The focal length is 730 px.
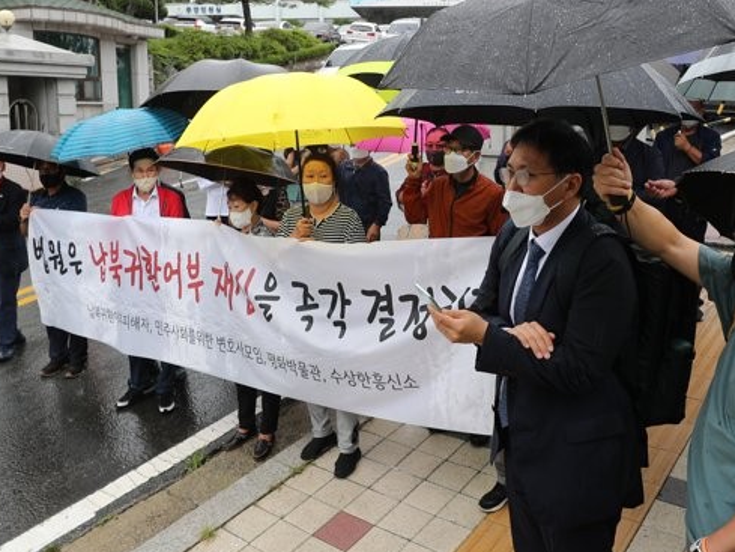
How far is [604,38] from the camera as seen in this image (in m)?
1.94

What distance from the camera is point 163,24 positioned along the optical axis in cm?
3344

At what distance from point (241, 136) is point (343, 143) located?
6.48ft

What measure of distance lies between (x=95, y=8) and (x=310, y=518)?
20720 millimetres

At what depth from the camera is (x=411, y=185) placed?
6.18m

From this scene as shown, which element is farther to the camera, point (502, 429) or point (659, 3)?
point (502, 429)

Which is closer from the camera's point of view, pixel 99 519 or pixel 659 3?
pixel 659 3

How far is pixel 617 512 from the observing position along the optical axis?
8.06 ft

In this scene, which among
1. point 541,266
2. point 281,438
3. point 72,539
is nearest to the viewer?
point 541,266

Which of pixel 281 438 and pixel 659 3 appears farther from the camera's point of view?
pixel 281 438

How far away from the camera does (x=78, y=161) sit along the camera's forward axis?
575 cm

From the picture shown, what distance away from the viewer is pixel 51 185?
6.17m

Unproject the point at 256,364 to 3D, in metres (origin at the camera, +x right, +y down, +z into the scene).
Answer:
(-0.71, 0.56, 4.84)

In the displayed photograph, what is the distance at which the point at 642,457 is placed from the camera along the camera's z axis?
251 centimetres

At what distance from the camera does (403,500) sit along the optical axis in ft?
14.2

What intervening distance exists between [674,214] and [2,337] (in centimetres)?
580

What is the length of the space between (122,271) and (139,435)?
119cm

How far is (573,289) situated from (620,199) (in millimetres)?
422

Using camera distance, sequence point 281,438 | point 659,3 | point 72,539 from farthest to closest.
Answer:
point 281,438
point 72,539
point 659,3

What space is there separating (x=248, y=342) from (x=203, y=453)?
832mm

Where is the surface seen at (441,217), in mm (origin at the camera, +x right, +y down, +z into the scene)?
(514, -416, 5049)

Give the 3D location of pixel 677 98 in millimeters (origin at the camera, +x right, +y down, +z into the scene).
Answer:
(1797, -1032, 4133)

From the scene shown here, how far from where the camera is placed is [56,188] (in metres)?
6.21
